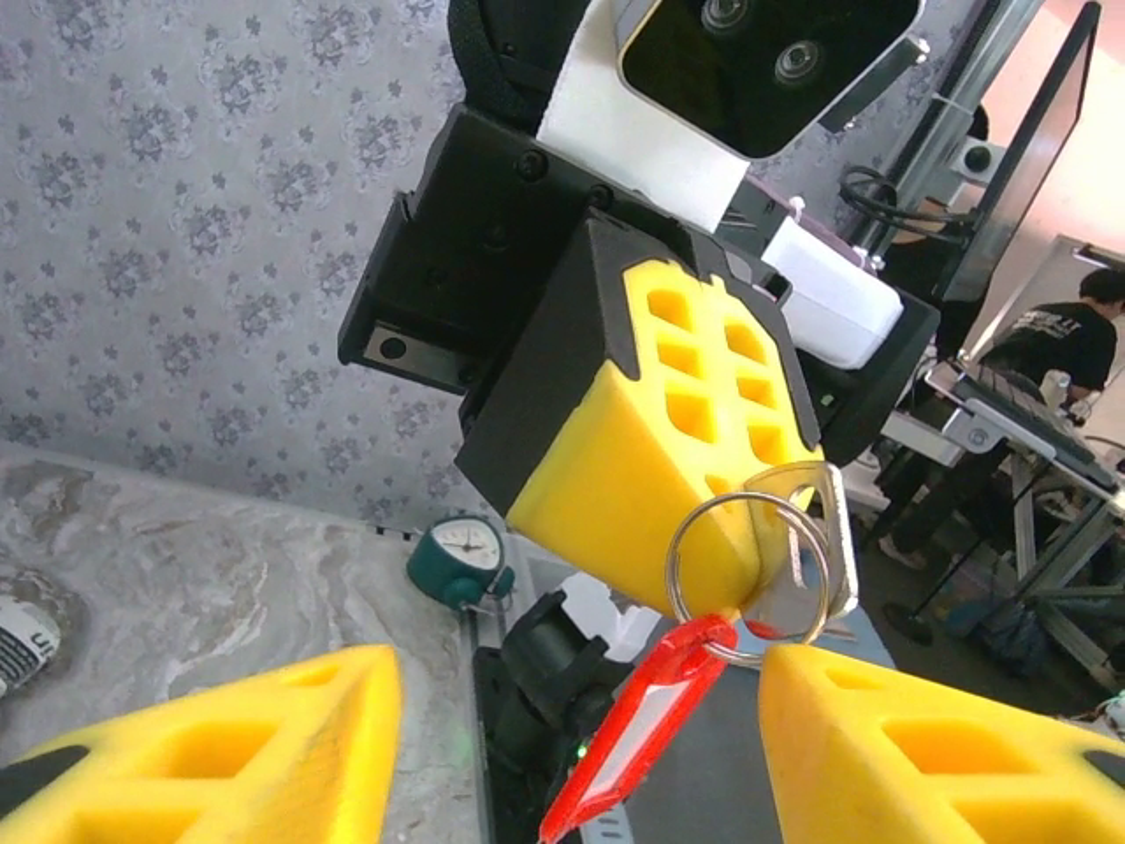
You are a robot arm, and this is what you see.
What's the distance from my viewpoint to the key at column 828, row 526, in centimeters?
9.2 centimeters, roughly.

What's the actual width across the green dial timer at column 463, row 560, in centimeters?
Something like 9.6 centimeters.

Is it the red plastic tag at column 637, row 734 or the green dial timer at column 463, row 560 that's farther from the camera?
The green dial timer is further away.

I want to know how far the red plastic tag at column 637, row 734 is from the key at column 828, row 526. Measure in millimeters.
It's about 42 millimeters.

